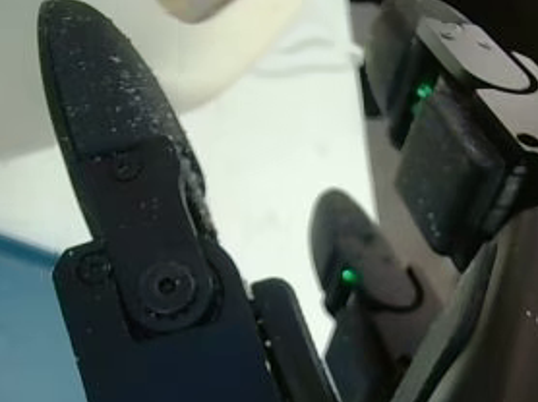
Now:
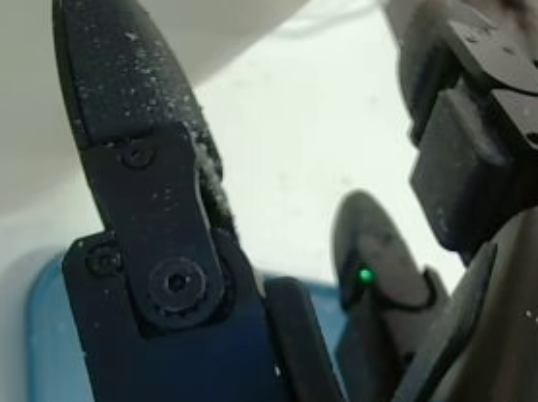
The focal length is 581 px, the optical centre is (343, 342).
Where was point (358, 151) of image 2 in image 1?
[294, 194]
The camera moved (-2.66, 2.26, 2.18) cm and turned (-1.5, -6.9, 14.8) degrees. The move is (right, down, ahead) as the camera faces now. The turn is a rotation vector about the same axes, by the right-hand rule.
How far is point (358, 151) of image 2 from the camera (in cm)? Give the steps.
Match in image 1: (294, 194)
Lens distortion: small
With the camera's turn undone = (294, 194) rotated by (1.5, 6.9, -14.8) degrees = (325, 187)
Disparity in y = 187 - 151 = 36 px
Pixels from centre = 187 - 342 = -155 px
Depth = (focal length * move down - pixels from centre * move ahead) / disparity = (581 * 2.26 - (-155) * 2.18) / 36 = (1313.06 - (-337.9)) / 36 = 1650.96 / 36 = 45.9 cm
